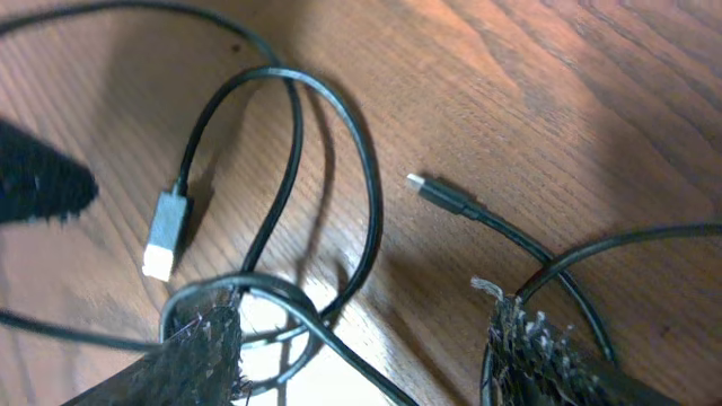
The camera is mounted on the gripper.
dist pixel (360, 55) to the small slim plug near (434, 194) (inches)? A rough figure will do. Digits only.
3

dist pixel (599, 208) to pixel (534, 362) (inches)? A rough figure will do. Digits only.
4

dist pixel (378, 52) to the brown wooden table near (587, 102) (inches)? A rough figure will do. Digits only.
4

dist pixel (149, 372) to pixel (492, 91) (inches)? A rough figure will do. Digits only.
6

is the brown wooden table near (587, 102) closer than 4 in to the camera
Answer yes or no.
No

Please report how much more distance separates the camera from the small slim plug near (434, 194) than from pixel (149, 372). (in inches) A rough figure will do. Digits only.
3

What's the camera's distance to pixel (360, 55) (inches)? A rough figure will do. Digits only.
7

Identify the one closer to the camera: pixel (599, 208) or pixel (378, 52).
pixel (599, 208)

